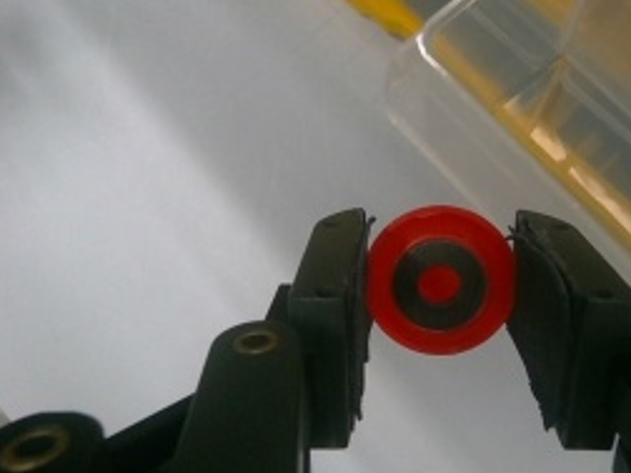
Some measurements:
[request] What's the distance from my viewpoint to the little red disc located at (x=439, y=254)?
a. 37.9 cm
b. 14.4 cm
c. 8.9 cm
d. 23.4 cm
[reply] c
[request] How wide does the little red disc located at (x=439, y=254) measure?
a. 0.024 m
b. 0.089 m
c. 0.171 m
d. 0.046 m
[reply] a
